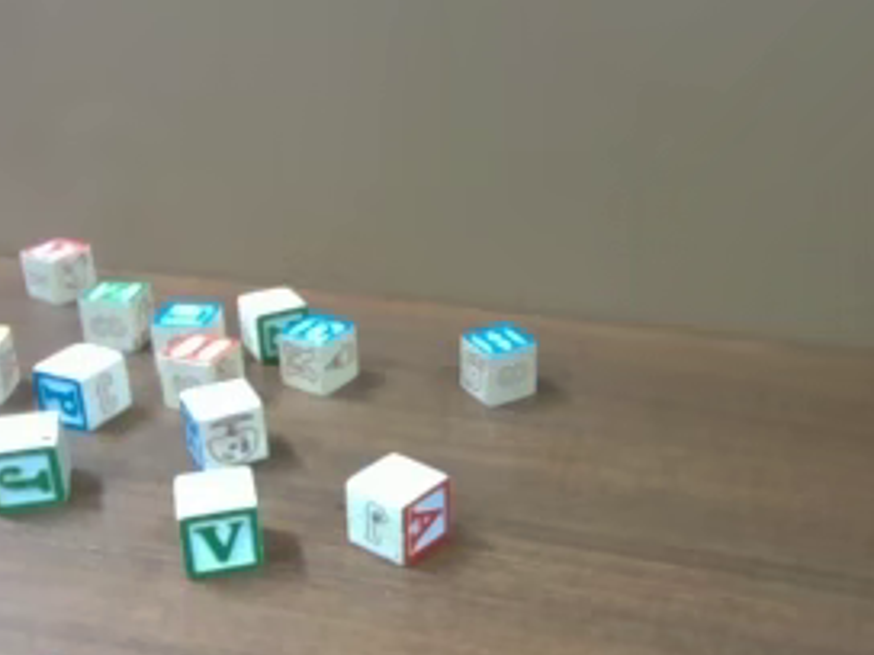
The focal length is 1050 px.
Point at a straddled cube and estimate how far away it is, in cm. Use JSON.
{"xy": [24, 460], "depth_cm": 42.7}
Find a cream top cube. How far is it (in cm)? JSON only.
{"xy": [210, 492], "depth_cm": 39.9}
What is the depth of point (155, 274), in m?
0.68
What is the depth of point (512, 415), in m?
0.52
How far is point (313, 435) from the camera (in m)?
0.50
